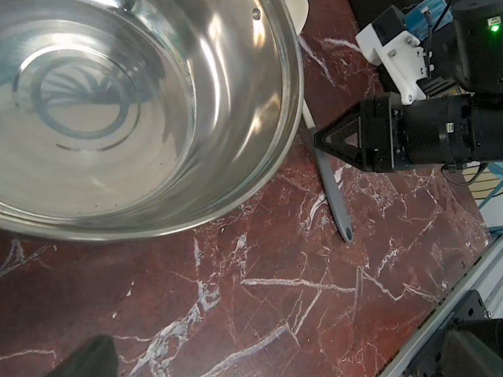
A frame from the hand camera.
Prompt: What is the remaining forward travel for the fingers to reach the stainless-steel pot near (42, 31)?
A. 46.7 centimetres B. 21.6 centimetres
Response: B.

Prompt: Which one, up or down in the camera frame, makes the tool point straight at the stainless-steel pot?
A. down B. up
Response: B.

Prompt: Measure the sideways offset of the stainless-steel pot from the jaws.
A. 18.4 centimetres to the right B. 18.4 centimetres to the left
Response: B.

